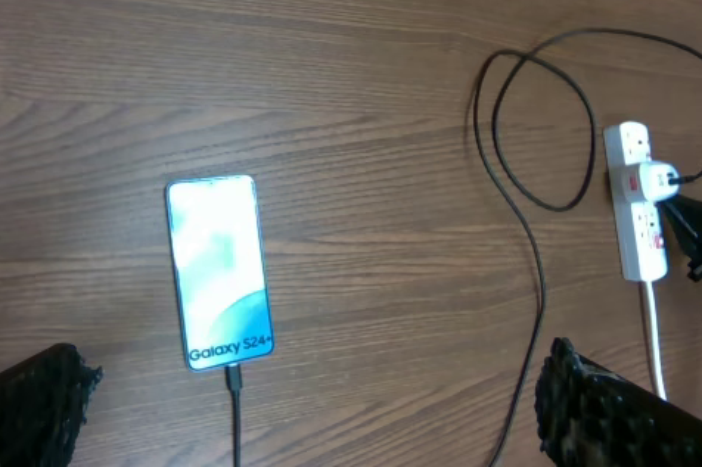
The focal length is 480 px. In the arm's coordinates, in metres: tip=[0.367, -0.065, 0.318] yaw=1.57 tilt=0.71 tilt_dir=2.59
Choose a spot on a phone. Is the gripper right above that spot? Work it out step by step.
Phone: at (211, 202)
Where the gripper would land: (152, 289)
Error right in the picture ~ 0.043 m
Error up in the picture ~ 0.073 m
Picture right, in the arm's axes = (cos(yaw), sin(yaw)) = (cos(1.57), sin(1.57)) = (0.001, 1.000)
Picture up, in the arm's axes = (-sin(yaw), cos(yaw)) = (-1.000, 0.001)
Move = error right * picture right + error up * picture up = 0.043 * (0.001, 1.000) + 0.073 * (-1.000, 0.001) = (-0.073, 0.043) m
Goal = tip + move = (0.367, -0.065) + (-0.073, 0.043) = (0.294, -0.022) m
Distance to move = sqrt((-0.073)**2 + 0.043**2) = 0.085 m
Lined up (within 0.02 m)? 0.085 >= 0.02, so no
